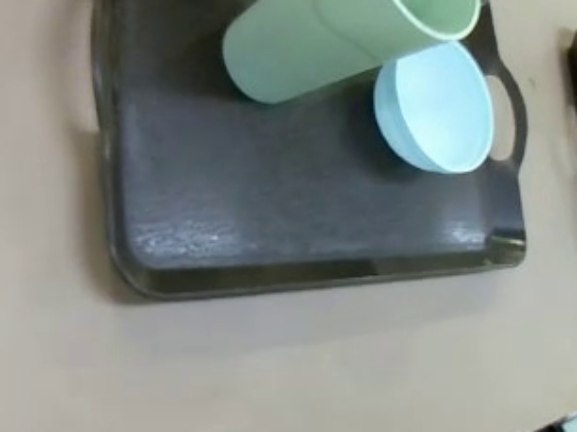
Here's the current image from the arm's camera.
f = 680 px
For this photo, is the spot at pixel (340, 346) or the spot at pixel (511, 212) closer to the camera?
the spot at pixel (340, 346)
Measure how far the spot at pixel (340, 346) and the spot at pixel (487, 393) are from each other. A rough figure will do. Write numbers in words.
seventeen centimetres
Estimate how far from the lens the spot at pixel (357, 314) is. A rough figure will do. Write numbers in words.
forty-nine centimetres
